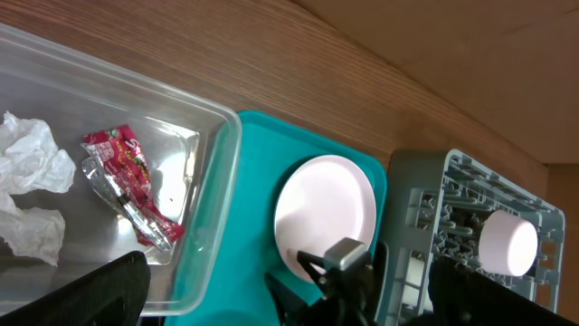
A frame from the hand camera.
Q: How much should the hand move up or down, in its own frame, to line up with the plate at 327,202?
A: Down 18.4 cm
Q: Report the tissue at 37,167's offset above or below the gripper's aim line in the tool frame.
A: Down 4.6 cm
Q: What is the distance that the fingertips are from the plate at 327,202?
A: 37.0 cm
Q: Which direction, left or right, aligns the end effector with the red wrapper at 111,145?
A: Left
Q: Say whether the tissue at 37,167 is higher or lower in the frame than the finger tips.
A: Higher
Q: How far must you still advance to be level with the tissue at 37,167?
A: 16.3 cm
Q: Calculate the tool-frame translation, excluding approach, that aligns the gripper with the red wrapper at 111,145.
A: Left 17.3 cm, then down 3.7 cm
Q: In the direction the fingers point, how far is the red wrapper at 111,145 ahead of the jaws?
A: 19.1 cm
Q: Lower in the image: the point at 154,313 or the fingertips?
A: The point at 154,313
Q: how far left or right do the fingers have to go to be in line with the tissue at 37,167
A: Left 22.8 cm
